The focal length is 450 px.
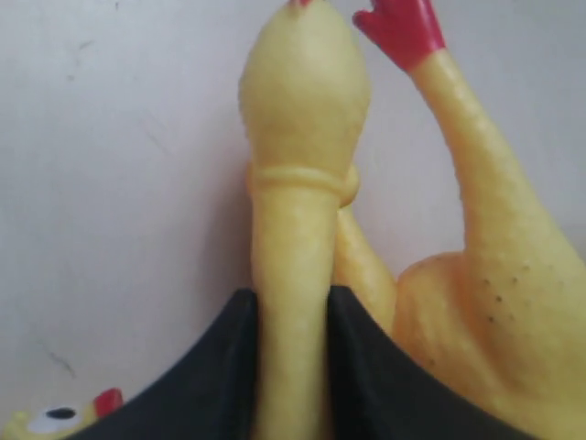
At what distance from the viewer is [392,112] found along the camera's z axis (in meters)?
0.228

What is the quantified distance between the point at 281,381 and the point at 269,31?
0.080 meters

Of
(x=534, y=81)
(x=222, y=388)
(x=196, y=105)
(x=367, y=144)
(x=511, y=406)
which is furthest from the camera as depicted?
(x=534, y=81)

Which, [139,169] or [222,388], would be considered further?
[139,169]

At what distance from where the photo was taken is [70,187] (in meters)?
0.150

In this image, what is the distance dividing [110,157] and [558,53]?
0.303m

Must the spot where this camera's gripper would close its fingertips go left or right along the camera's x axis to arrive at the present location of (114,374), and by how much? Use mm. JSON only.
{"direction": "left", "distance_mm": 55}

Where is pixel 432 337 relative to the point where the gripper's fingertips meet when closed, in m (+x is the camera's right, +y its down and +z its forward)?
(0.044, 0.010, 0.018)

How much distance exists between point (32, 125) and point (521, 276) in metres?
0.156

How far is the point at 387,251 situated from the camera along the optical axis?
20.5 cm

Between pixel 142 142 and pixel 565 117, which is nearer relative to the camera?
pixel 142 142

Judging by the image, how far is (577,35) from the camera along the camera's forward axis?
0.329m

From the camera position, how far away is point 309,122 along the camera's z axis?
10.6 centimetres

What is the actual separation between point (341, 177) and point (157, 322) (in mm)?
84

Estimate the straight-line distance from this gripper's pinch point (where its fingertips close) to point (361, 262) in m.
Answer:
0.044

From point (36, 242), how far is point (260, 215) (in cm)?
8.0

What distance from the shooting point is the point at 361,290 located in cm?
15.1

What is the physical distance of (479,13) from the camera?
28.1 centimetres

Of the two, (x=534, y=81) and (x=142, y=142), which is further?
(x=534, y=81)

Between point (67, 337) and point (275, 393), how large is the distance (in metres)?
0.097

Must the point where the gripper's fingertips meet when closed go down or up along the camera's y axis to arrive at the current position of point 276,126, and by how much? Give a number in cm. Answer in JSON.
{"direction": "up", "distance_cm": 4.9}

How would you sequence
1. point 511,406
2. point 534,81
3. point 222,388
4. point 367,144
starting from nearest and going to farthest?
point 222,388 → point 511,406 → point 367,144 → point 534,81

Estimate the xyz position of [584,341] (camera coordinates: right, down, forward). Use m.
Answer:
(0.079, 0.038, 0.122)

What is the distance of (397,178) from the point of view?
8.62 inches

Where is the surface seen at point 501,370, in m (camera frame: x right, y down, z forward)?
(0.058, 0.047, 0.126)

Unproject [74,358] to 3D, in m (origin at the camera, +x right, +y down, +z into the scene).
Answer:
(-0.067, 0.048, 0.140)

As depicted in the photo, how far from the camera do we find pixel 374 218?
8.12 inches
